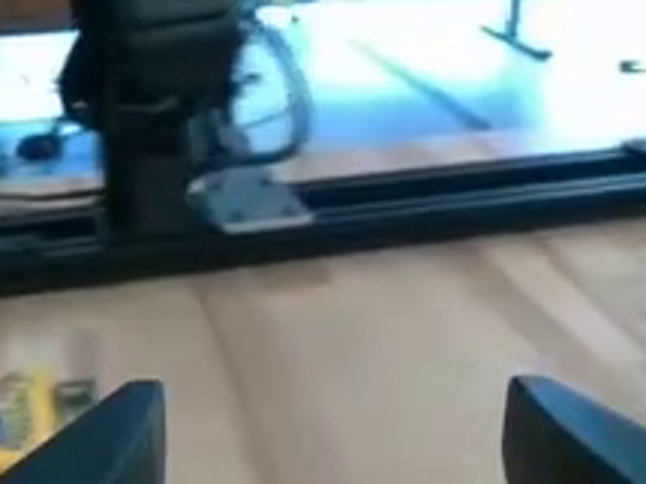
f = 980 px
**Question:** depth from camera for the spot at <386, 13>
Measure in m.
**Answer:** 4.484 meters

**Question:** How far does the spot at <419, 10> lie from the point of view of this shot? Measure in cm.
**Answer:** 448.1 centimeters

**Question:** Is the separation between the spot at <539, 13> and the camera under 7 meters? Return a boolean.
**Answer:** True

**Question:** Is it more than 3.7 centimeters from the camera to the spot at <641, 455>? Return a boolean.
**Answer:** True

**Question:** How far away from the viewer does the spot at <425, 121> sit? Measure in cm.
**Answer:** 335.0 centimeters

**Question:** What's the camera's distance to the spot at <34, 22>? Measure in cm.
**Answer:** 139.1 centimeters

